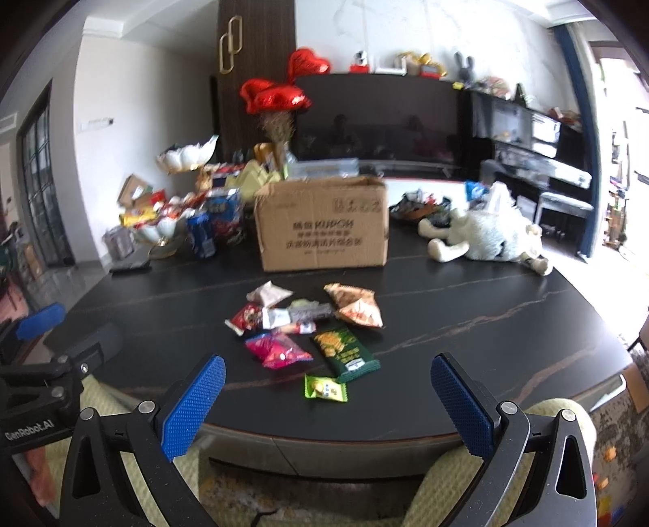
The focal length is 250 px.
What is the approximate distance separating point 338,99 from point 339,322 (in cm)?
171.7

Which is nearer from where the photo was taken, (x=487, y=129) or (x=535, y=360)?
(x=535, y=360)

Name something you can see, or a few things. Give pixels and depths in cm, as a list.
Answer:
- pink bag [276,349]: 27.3 cm
- small light green packet [325,387]: 24.7 cm
- grey-white wrapper [296,315]: 33.2 cm
- dark green packet [344,352]: 29.0 cm
- open cardboard box [323,227]: 42.7 cm
- white plush toy [487,239]: 44.9 cm

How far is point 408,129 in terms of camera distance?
5.008ft

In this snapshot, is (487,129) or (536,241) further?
(487,129)

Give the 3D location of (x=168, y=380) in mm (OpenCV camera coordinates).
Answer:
(-210, 134, 260)

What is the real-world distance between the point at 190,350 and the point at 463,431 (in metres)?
0.344

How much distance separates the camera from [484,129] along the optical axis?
4.311ft

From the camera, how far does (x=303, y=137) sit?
160.9 centimetres

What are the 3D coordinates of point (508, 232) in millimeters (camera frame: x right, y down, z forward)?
(395, -104, 440)

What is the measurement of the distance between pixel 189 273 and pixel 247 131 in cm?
167.9

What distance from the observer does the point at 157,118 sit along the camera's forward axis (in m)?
1.941

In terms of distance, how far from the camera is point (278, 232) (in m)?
0.431

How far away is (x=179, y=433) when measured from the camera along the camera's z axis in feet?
0.201

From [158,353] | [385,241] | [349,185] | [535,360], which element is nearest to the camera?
[535,360]

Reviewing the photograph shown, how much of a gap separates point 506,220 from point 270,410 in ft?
1.888

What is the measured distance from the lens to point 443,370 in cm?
9.4

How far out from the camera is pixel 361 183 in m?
0.522
